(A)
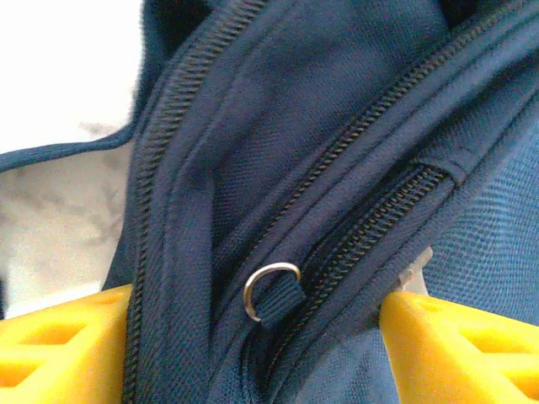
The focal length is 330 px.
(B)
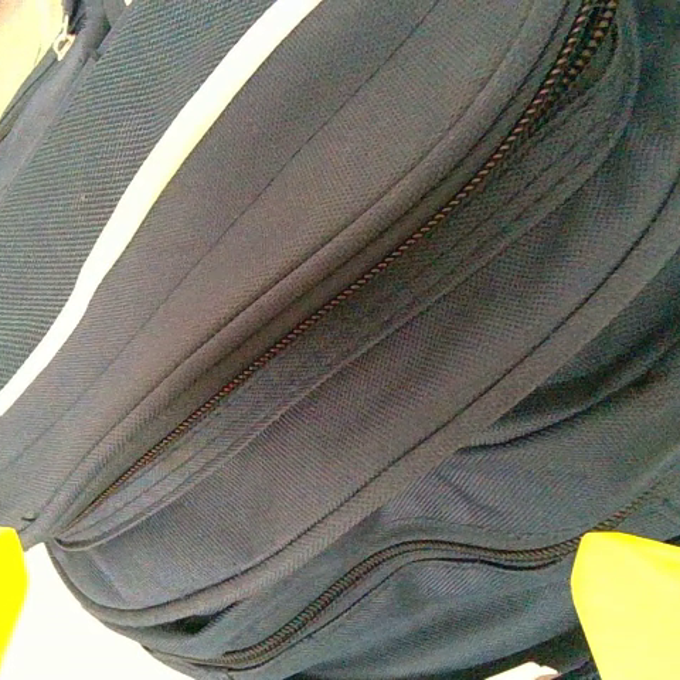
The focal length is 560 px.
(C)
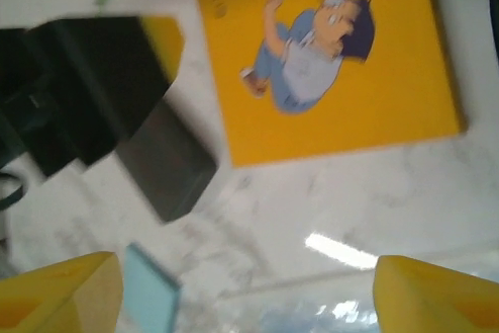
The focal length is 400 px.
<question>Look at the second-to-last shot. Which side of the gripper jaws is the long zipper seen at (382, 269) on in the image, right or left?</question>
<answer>Right.</answer>
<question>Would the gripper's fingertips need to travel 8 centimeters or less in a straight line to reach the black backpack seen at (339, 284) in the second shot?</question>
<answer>Yep.</answer>
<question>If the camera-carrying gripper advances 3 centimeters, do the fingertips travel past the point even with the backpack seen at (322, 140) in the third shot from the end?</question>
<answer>Yep.</answer>
